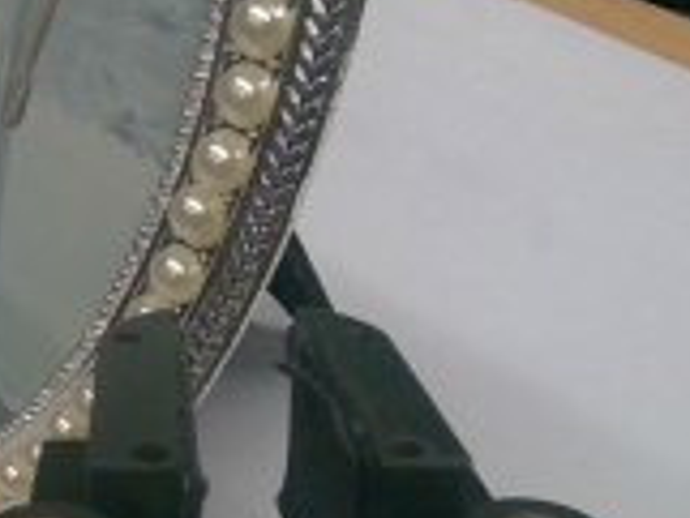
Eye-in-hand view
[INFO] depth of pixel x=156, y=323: 9.4 cm
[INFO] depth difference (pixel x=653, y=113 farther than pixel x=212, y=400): 15.1 cm
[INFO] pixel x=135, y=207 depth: 11.5 cm
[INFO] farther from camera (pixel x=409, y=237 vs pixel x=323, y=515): pixel x=409, y=237
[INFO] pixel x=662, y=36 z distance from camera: 43.7 cm
